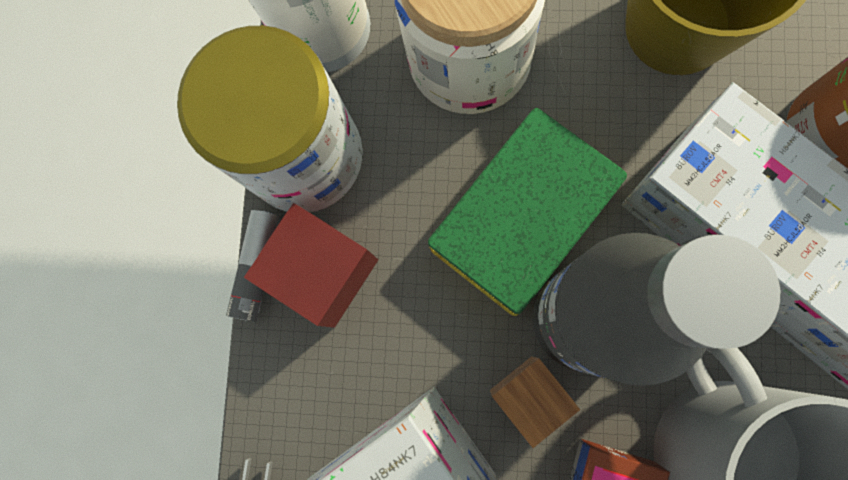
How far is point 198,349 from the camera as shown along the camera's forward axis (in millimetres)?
1311

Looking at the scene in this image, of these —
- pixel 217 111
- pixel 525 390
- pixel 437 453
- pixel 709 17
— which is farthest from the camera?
pixel 709 17

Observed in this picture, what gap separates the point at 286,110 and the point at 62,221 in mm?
1222

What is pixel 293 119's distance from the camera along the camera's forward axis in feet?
1.07

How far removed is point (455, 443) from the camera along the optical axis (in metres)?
0.32

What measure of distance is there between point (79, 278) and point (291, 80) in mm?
1192

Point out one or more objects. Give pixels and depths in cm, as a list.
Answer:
- cube [311,267]: 37.8 cm
- sponge [526,211]: 39.1 cm

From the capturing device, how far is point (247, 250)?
413mm

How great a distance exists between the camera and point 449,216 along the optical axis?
0.39 metres

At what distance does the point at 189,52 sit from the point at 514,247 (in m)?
1.20

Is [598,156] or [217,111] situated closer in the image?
[217,111]

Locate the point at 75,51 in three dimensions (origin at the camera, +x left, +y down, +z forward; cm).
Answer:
(70.7, -38.2, 141.6)

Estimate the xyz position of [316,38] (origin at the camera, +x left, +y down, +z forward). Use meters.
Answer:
(0.061, -0.114, 0.397)

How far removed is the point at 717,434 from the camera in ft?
1.02

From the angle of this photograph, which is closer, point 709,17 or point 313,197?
point 313,197

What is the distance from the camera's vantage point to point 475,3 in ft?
1.07

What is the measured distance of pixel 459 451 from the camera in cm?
31.5

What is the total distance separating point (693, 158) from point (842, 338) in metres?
0.11
